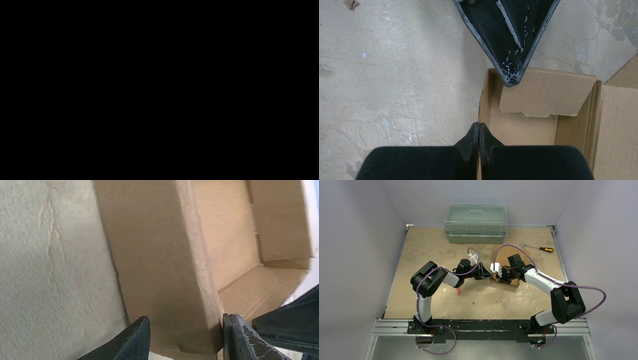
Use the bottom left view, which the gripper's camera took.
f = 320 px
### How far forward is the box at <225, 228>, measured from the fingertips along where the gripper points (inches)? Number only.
4.5

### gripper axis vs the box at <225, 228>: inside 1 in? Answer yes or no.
no

